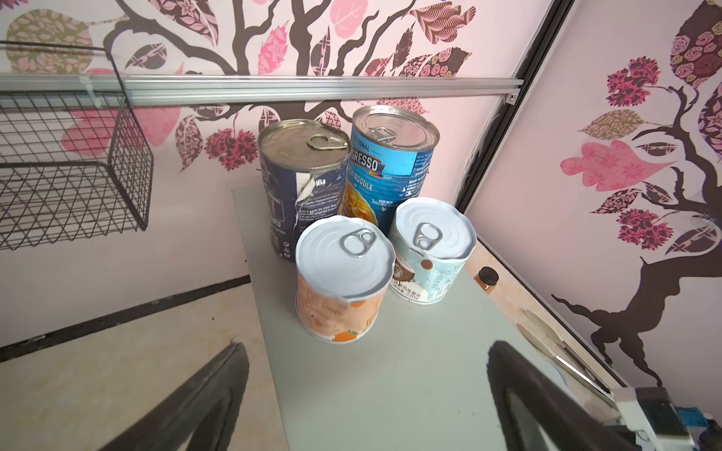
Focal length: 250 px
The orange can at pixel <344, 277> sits 17 cm from the camera.
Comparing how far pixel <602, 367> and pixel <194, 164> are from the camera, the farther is pixel <602, 367>.
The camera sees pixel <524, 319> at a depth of 66 cm.
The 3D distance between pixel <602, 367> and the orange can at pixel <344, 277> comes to 77 cm.
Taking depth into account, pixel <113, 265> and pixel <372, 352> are 55 cm apart.
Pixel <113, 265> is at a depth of 47 cm.
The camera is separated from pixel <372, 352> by 20 cm.
